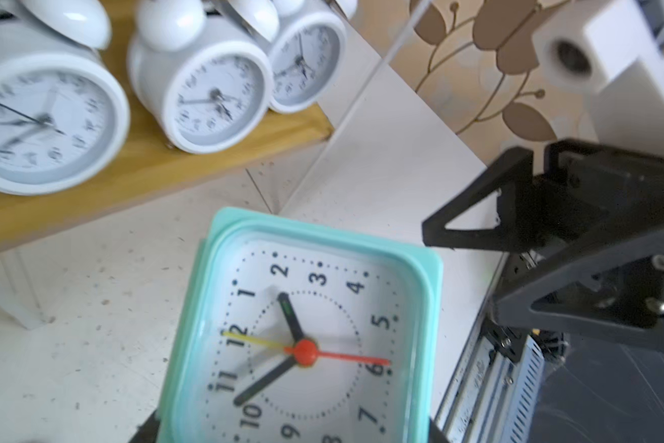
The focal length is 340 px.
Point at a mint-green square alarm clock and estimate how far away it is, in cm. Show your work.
Pixel: (336, 379)
Opposite edges: (175, 342), (429, 395)
Span in the image = √((429 - 175)² + (395 - 342)²) = 259 px
Physical span ≈ 5.8 cm
Depth = focal length · physical span / span in the image = 340 · 5.8 / 259 = 7.6 cm
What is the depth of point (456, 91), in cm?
74.0
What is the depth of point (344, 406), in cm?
7.4
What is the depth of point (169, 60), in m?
0.192
